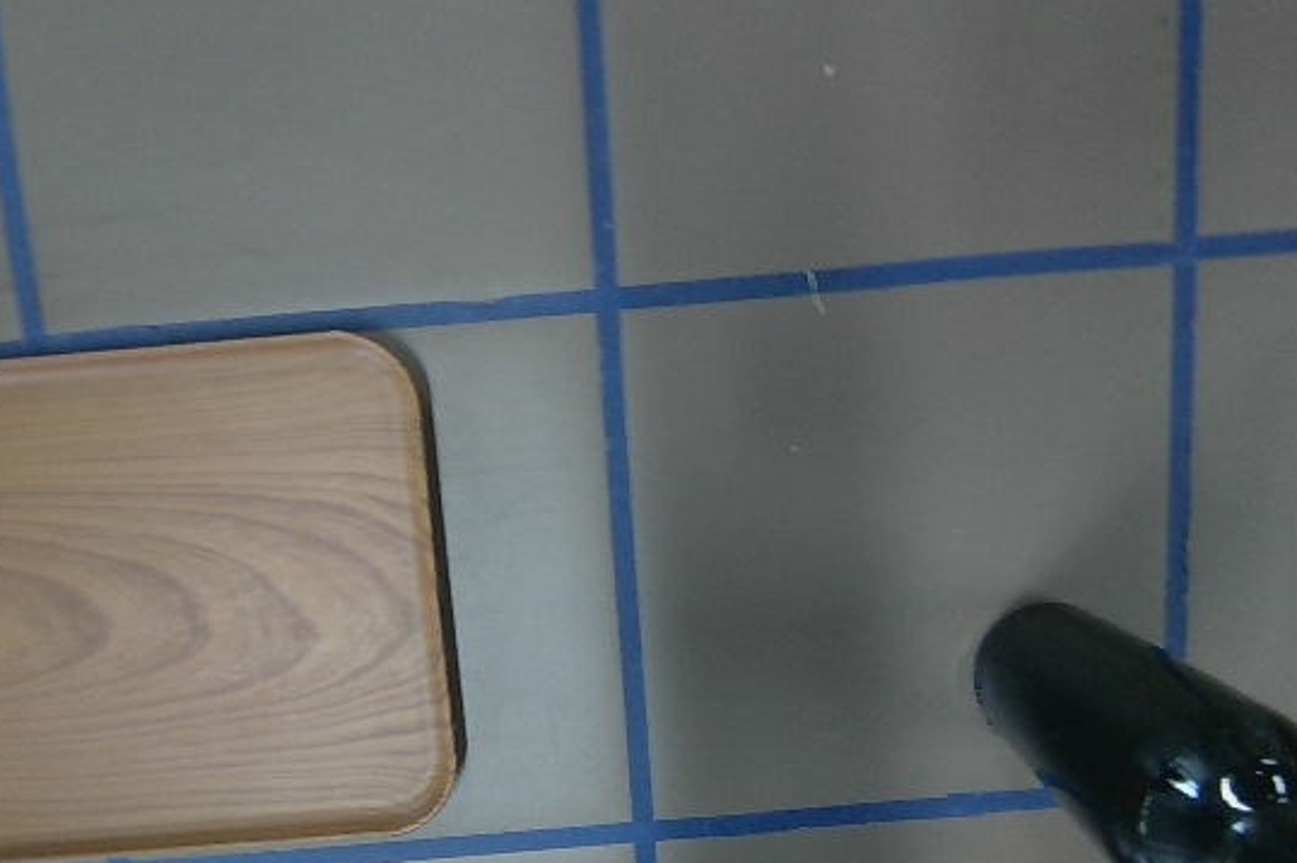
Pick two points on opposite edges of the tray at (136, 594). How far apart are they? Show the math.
Physical size ≈ 22.5 cm
Edge pixels: (111, 352), (147, 850)
Size in the image = sqrt((147 - 111)^2 + (850 - 352)^2) = 499 px
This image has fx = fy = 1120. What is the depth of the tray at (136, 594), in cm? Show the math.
Distance from the camera = focal length * physical size / size in the image = 1120 * 22.5 / 499 = 50.5 cm
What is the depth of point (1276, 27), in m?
0.449
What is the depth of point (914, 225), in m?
0.463
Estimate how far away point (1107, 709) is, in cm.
38.1
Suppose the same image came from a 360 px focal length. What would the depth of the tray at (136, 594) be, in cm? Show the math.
Distance from the camera = focal length * physical size / size in the image = 360 * 22.5 / 499 = 16.2 cm
